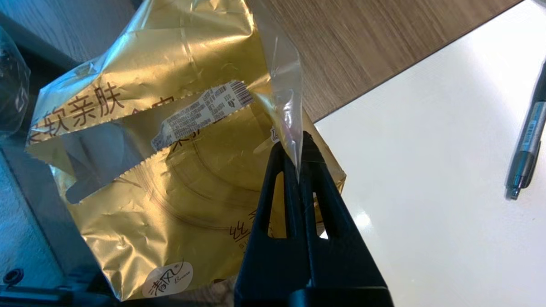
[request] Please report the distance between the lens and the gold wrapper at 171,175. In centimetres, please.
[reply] 13.6 centimetres
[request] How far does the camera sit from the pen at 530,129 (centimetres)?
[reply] 25.5 centimetres
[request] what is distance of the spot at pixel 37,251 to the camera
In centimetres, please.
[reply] 62.8 centimetres
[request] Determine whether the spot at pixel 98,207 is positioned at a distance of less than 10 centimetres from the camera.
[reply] No
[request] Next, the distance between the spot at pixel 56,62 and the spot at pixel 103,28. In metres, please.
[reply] 0.250 metres
